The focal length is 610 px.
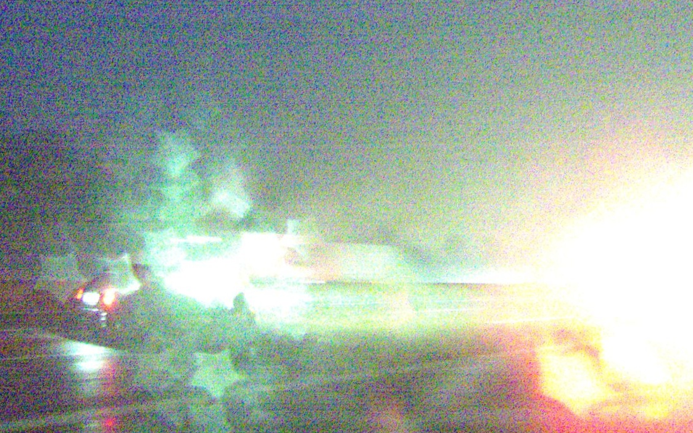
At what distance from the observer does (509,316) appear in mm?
19659

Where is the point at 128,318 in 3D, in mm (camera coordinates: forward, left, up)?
(10804, 4063, -1822)

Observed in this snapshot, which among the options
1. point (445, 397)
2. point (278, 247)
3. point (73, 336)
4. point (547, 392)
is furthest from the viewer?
point (278, 247)

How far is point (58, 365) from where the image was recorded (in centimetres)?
785

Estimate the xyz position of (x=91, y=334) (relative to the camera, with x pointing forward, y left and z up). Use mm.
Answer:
(10874, 4834, -2140)

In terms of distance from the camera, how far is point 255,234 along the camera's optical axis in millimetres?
39396

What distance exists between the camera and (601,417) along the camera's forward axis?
6639mm

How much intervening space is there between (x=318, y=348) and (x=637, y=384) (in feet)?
16.0

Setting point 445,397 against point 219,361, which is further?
point 219,361

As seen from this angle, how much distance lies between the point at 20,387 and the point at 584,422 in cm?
613

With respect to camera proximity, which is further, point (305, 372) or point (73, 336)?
point (73, 336)

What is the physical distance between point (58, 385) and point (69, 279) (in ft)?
13.1

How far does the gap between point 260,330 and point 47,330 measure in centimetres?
472

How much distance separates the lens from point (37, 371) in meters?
7.37

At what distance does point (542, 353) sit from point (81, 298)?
8.42 metres

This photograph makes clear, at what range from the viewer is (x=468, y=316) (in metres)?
19.5

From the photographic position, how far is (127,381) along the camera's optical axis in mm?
7140

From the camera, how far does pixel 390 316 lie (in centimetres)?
1838

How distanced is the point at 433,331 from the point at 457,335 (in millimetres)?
692

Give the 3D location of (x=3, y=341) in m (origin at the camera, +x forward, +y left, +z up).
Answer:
(9.67, 5.92, -2.06)

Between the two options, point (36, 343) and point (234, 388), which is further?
point (36, 343)

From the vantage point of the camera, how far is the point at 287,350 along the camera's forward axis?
1046 centimetres

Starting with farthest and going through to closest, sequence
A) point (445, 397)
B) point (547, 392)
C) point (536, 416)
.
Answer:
point (547, 392) → point (445, 397) → point (536, 416)
